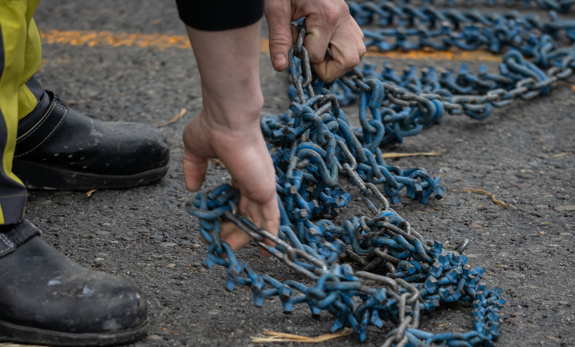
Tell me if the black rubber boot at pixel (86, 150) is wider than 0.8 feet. No.
